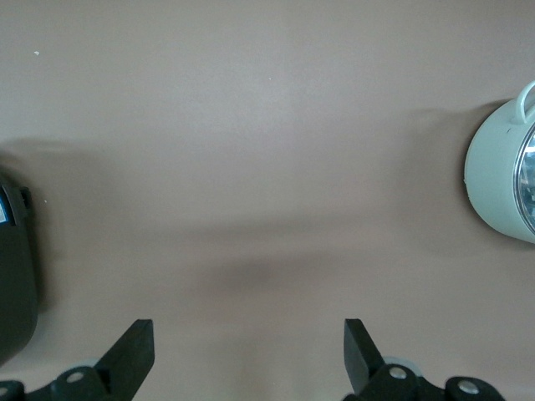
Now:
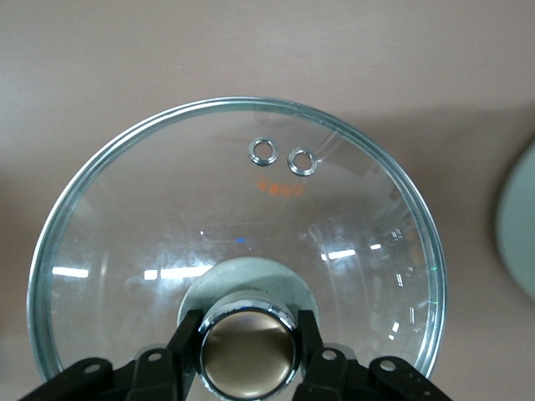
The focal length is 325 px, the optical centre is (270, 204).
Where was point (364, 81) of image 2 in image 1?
[384, 92]
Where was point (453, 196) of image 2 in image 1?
[437, 164]
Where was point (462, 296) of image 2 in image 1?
[446, 233]
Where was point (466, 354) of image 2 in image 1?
[451, 279]
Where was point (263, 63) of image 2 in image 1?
[325, 79]
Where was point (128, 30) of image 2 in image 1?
[237, 52]
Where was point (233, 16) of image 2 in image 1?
[308, 50]
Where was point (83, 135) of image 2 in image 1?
[189, 121]
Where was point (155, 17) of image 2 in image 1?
[258, 46]
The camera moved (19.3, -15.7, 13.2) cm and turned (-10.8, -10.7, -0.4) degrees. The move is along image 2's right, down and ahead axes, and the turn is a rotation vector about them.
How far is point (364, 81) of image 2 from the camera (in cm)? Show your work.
Same point in image 1: (384, 92)
Lens distortion: small
Without the rotation = (384, 92) rotated by (10.8, 10.7, 0.4) degrees = (475, 4)
Disparity in x = 475 - 364 = 111 px
Pixels from centre = 475 - 270 = 205 px
Depth = (focal length * move right - pixels from centre * move ahead) / disparity = (325 * 19.3 - 205 * 13.2) / 111 = (6272.5 - 2706) / 111 = 3566.5 / 111 = 32.1 cm
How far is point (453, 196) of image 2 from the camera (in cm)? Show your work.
Same point in image 1: (437, 164)
Lens distortion: small
Without the rotation = (437, 164) rotated by (10.8, 10.7, 0.4) degrees = (534, 91)
Disparity in y = 91 - 196 = -105 px
Pixels from centre = 91 - 204 = -113 px
Depth = (focal length * move down - pixels from centre * move ahead) / disparity = (325 * (-15.7) - (-113) * 13.2) / (-105) = (-5102.5 - (-1491.6)) / (-105) = -3610.9 / (-105) = 34.4 cm
